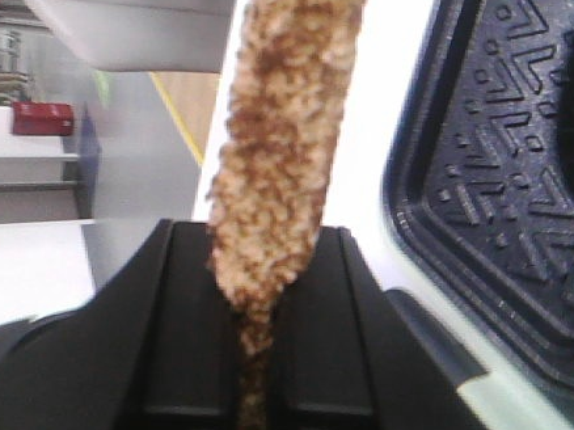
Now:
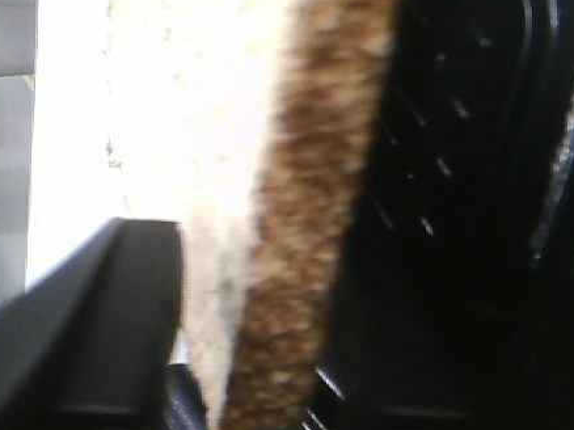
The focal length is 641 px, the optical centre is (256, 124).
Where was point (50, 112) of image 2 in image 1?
hidden
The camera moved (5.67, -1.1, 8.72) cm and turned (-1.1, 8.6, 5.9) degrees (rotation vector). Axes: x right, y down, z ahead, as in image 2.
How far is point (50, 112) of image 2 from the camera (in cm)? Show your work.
Match in image 1: hidden, so can't triangulate
Depth by eye ≈ 51.1 cm
